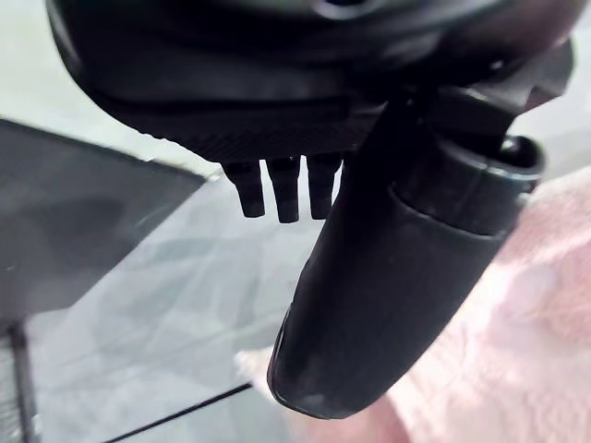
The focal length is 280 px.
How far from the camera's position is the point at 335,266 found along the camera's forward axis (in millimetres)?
60

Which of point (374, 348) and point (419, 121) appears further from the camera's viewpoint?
point (374, 348)

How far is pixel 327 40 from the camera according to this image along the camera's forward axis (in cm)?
4.3

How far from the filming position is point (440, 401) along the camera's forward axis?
14.9cm

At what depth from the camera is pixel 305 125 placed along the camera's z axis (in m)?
0.06

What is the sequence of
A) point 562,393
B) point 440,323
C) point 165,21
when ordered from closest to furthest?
1. point 165,21
2. point 440,323
3. point 562,393

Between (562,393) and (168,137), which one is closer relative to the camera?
(168,137)

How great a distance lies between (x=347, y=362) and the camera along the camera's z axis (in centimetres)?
7.0

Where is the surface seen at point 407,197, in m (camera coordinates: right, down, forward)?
(0.017, -0.006, 0.047)

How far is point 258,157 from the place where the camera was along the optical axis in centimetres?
7.9

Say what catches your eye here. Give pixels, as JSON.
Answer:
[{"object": "pink cloth", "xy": [518, 332]}]

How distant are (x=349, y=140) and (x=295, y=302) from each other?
45 mm

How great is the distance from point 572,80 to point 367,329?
22.7cm

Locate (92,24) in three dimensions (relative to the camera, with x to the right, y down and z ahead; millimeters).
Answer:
(-31, -30, 40)

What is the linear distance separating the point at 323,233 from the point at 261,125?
28 millimetres

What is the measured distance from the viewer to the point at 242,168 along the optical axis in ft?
0.42

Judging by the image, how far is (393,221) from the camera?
0.05m

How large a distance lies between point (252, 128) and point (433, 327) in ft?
0.20
